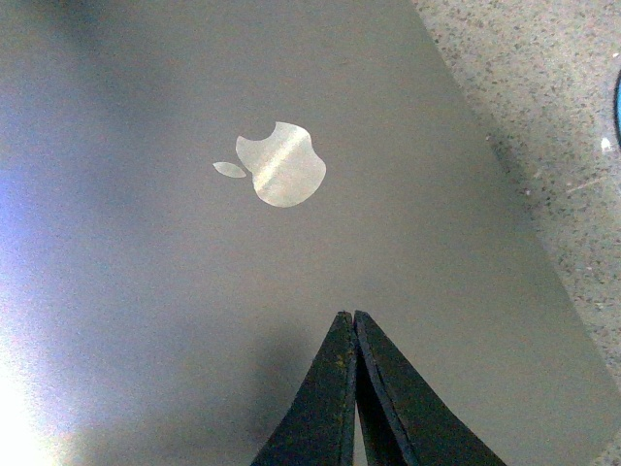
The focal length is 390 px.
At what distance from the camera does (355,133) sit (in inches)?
6.68

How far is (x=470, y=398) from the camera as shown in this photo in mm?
159

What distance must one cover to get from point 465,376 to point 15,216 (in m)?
0.17

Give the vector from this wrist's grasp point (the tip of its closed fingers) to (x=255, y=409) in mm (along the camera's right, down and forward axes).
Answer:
(-27, 37, 33)

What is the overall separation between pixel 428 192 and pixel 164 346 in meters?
0.12

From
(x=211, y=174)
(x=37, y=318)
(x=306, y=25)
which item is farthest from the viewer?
(x=306, y=25)

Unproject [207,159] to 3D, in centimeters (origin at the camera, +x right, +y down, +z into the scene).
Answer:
(-4.0, -3.0, 14.8)

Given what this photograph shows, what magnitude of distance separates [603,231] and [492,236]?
7.1 centimetres

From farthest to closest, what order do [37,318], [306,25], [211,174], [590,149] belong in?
1. [590,149]
2. [306,25]
3. [211,174]
4. [37,318]

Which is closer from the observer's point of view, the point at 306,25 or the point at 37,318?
the point at 37,318

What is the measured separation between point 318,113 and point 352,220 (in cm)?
4.9

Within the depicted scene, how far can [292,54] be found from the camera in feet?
0.56

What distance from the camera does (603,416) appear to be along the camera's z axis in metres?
0.17

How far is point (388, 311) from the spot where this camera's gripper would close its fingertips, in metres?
0.06

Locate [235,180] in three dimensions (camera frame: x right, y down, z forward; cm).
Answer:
(-2.9, -2.2, 15.0)

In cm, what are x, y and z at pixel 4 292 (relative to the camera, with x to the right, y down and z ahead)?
(-9.4, 1.7, 11.7)

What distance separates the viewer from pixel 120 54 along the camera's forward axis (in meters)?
0.15

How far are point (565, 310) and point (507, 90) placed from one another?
11.5 cm

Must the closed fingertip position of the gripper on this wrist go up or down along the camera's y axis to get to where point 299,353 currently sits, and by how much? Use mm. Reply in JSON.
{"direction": "down", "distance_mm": 20}

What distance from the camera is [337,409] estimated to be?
0.07 meters

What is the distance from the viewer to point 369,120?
0.17 m

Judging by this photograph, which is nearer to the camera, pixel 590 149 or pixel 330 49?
pixel 330 49

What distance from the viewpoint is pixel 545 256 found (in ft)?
0.60

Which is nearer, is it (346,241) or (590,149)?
(346,241)

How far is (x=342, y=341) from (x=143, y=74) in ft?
0.42

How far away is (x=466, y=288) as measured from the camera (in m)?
0.17

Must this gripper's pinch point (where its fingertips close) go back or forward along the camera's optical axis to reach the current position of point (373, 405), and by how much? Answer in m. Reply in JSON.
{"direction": "back", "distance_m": 0.021}
